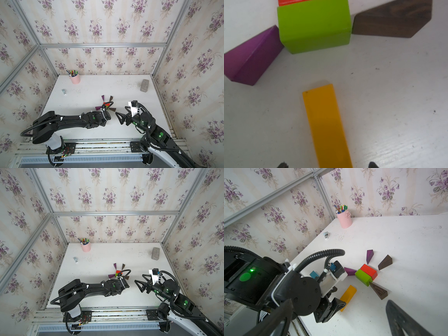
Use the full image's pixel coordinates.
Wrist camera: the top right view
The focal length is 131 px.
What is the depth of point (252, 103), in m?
0.137
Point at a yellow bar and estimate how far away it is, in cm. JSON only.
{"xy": [329, 140], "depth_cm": 11.5}
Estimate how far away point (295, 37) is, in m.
0.108
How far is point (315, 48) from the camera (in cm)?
13.0
